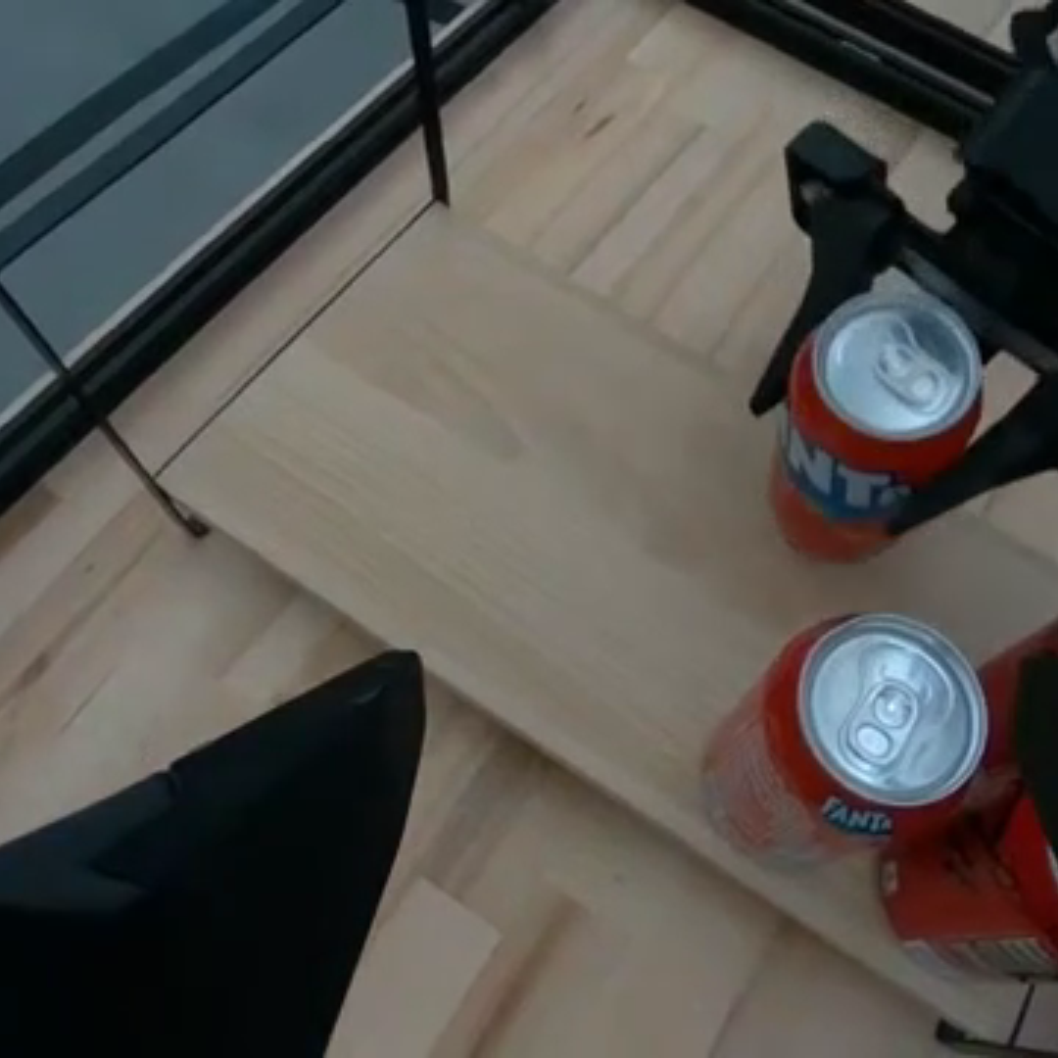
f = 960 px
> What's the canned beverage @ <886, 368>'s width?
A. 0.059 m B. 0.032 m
A
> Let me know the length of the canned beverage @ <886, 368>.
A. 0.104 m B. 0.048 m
A
